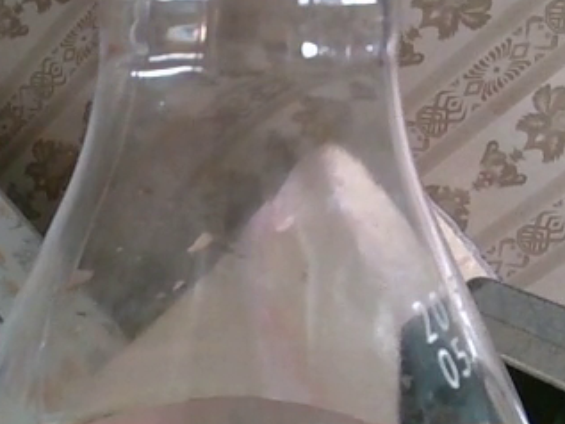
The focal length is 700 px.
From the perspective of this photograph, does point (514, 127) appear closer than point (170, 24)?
No

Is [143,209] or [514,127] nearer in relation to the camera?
[143,209]

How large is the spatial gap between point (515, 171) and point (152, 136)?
1.969 feet

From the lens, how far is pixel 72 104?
0.700m

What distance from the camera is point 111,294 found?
0.226 feet

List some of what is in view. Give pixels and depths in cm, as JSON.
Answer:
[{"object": "red-capped bottle", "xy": [252, 246], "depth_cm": 6.9}]

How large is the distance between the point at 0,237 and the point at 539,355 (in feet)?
1.903

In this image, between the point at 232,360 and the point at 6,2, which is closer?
the point at 232,360

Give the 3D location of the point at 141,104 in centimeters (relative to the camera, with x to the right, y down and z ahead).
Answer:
(-1.5, -1.1, 7.2)

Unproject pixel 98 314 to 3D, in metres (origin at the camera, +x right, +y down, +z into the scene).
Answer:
(-0.018, 0.010, 0.069)

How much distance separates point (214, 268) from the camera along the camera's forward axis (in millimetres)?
68

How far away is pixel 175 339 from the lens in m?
0.067

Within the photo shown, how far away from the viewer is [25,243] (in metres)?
0.642

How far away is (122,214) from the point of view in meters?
0.071

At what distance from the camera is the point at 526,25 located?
594mm

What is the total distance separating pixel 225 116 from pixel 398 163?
0.064 ft

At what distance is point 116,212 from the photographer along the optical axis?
71 mm

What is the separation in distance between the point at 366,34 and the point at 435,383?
36mm
